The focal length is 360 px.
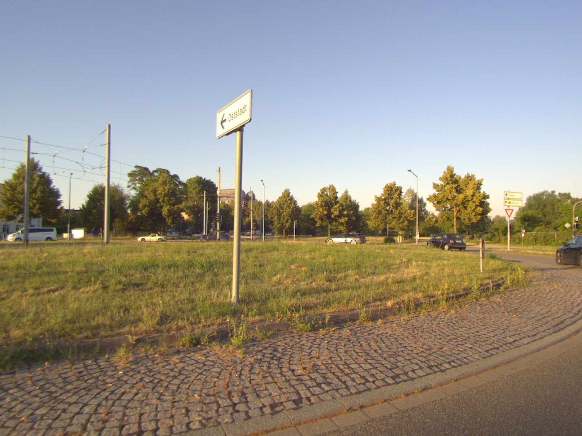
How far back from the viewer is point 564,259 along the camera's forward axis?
1820 cm

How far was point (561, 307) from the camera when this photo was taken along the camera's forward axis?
6511 mm

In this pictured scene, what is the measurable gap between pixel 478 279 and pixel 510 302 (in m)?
1.90

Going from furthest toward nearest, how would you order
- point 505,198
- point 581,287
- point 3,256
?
point 505,198 > point 3,256 > point 581,287

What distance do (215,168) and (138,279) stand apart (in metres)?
37.0

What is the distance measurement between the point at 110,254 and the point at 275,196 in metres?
63.0

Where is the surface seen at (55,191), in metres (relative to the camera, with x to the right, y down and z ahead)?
(-37.19, -3.99, 55.46)

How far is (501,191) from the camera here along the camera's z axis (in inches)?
1236

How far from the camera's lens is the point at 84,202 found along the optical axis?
66293 millimetres

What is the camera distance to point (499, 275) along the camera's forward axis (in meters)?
9.68

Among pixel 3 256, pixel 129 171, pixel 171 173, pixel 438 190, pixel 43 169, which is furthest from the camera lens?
pixel 171 173

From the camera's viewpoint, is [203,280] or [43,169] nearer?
[203,280]

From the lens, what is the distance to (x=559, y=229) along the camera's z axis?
165 feet

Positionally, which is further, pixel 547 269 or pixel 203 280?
pixel 547 269

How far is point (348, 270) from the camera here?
9393 mm

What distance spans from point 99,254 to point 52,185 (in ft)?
174

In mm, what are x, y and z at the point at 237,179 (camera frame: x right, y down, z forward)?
(-837, -581, 5649)

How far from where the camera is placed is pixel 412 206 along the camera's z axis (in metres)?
63.2

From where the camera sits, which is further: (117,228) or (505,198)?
(117,228)

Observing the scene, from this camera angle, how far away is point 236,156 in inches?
226

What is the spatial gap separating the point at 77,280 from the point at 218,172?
122 feet

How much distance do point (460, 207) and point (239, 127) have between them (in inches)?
1951

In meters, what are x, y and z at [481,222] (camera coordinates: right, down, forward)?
(40.25, 0.86, 77.83)
